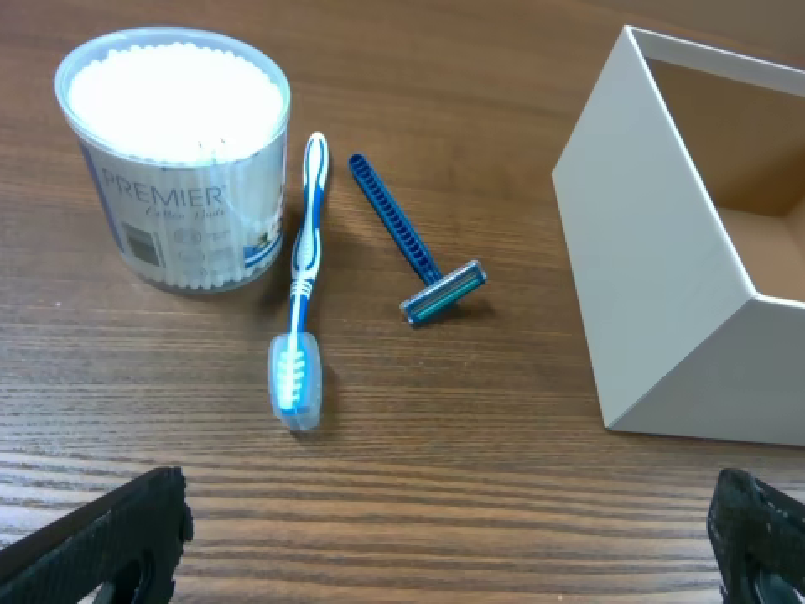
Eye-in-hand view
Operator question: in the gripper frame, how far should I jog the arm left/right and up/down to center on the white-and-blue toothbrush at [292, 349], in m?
Left 0.062 m, down 0.038 m.
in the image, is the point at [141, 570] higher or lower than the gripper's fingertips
Lower.
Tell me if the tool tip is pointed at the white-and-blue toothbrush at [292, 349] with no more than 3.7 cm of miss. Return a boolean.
False
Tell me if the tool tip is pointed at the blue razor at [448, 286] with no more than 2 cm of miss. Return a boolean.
False
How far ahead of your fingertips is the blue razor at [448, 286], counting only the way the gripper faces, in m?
0.168 m.
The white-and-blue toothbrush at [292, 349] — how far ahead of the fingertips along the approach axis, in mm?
113 mm.
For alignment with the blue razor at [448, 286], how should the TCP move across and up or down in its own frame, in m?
Left 0.002 m, down 0.036 m.
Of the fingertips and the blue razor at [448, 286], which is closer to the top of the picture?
The blue razor at [448, 286].
